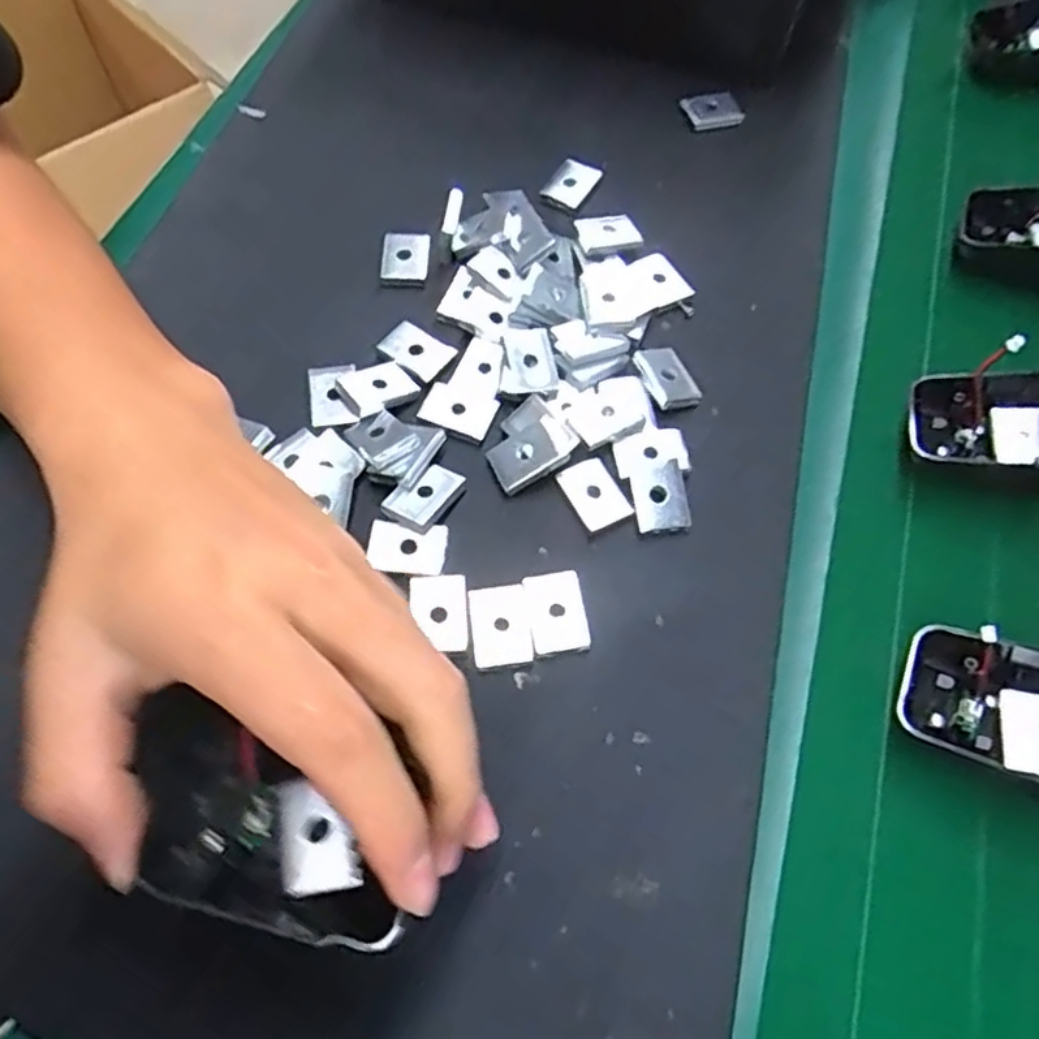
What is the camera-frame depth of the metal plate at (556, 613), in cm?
27.4
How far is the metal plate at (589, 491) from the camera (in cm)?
29.9
